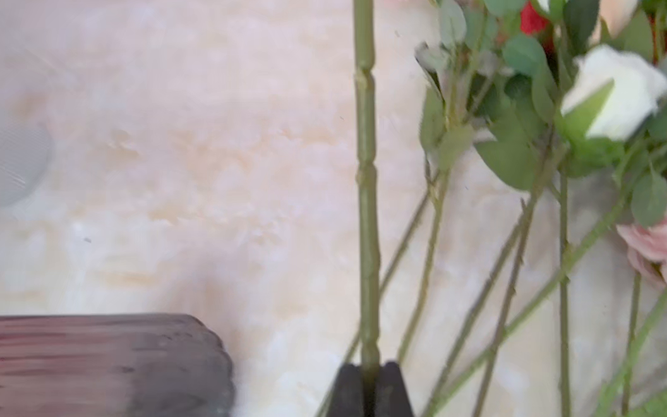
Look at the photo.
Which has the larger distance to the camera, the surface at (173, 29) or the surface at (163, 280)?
The surface at (173, 29).
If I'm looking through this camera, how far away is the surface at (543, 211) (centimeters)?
28.5 cm.
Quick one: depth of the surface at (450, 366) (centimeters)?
27.3 cm.
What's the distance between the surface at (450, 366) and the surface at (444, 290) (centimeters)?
4.3 cm.
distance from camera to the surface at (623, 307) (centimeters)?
25.4 cm.
